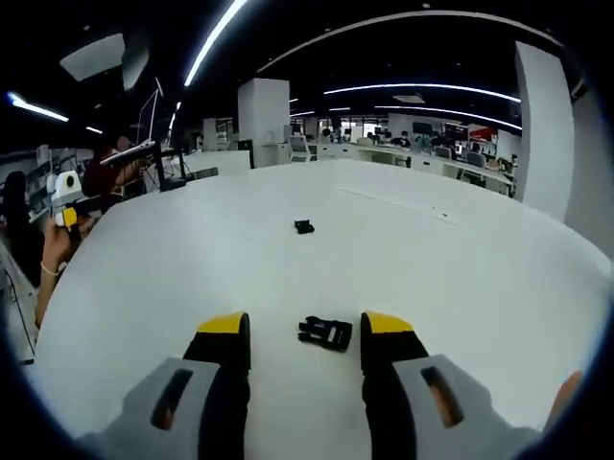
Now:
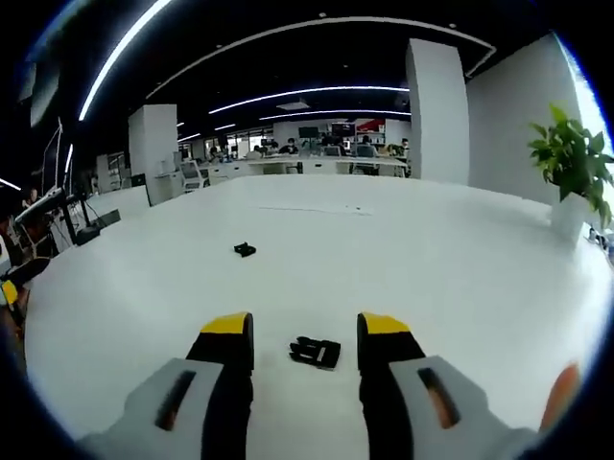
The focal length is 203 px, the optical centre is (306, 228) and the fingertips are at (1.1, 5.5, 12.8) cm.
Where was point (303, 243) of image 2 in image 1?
[368, 235]
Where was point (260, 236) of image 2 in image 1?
[328, 217]
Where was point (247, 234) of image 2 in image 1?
[315, 212]
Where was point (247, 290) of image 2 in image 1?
[291, 266]
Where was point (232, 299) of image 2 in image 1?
[274, 272]
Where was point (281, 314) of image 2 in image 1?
[312, 296]
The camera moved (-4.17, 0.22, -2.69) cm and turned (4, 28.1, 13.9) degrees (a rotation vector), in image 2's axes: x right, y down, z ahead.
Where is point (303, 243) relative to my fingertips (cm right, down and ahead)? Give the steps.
Match in image 1: (368, 235)
Lens distortion: small
Without the rotation = (368, 235) rotated by (-4, -28.1, -13.9) degrees = (269, 246)
Disparity in x = 269 - 303 = -34 px
Pixels from centre = 269 - 306 = -37 px
Depth = (focal length · move right - pixels from centre · move ahead) / disparity = (203 · (-4.17) - (-37) · (-2.69)) / (-34) = (-846.51 - 99.53) / (-34) = -946.04 / (-34) = 27.8 cm
Right of the camera = (x - centre x) · depth / focal length = (303 - 306) · 27.8 / 203 = -0.4 cm
Down from the camera = (y - centre y) · depth / focal length = (243 - 228) · 27.8 / 203 = 2.1 cm
From the fingertips = (right, down, depth) - fingertips = (-0.4, 2.1, 27.8) - (1.1, 5.5, 12.8) = (-1.5, -3.4, 15.0) cm
Is that point where the fingertips would close? no
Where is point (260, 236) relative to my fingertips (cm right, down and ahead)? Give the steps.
Match in image 1: (328, 217)
Lens distortion: small
Without the rotation = (328, 217) rotated by (-4, -28.1, -13.9) degrees = (224, 239)
Disparity in x = 224 - 260 = -36 px
Pixels from centre = 224 - 306 = -82 px
Depth = (focal length · move right - pixels from centre · move ahead) / disparity = (203 · (-4.17) - (-82) · (-2.69)) / (-36) = (-846.51 - 220.58) / (-36) = -1067.09 / (-36) = 29.6 cm
Right of the camera = (x - centre x) · depth / focal length = (260 - 306) · 29.6 / 203 = -6.7 cm
Down from the camera = (y - centre y) · depth / focal length = (236 - 228) · 29.6 / 203 = 1.2 cm
From the fingertips = (right, down, depth) - fingertips = (-6.7, 1.2, 29.6) - (1.1, 5.5, 12.8) = (-7.8, -4.3, 16.8) cm
Is that point where the fingertips would close? no
